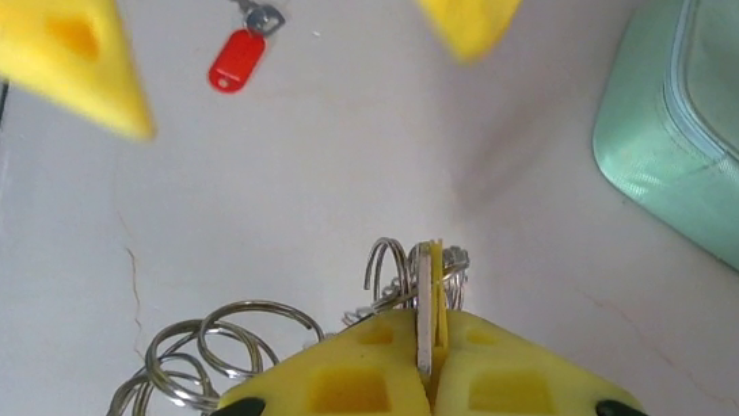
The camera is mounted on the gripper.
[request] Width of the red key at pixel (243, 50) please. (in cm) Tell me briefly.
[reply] Roughly 2.2 centimeters.
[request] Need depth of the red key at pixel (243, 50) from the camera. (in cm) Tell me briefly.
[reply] About 32.9 centimeters from the camera.
